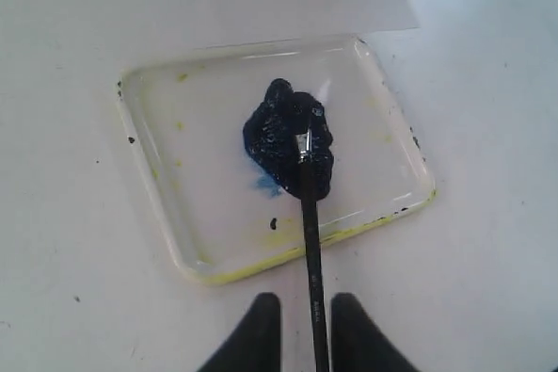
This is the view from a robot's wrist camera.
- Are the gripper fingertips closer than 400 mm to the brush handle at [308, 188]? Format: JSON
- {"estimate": true}
